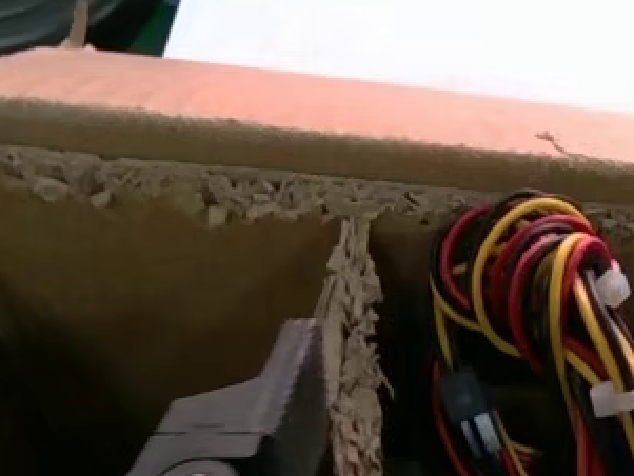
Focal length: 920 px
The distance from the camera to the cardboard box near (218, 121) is 191 mm.
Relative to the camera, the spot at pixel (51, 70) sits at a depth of 224 mm.
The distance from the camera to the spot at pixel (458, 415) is 198 mm.
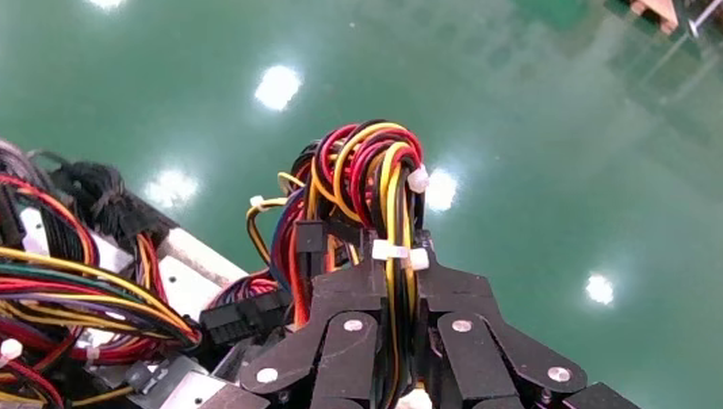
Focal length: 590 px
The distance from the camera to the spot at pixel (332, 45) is 2625 mm.
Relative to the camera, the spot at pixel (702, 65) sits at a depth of 4898 mm.
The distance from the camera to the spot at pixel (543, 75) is 3386 mm.
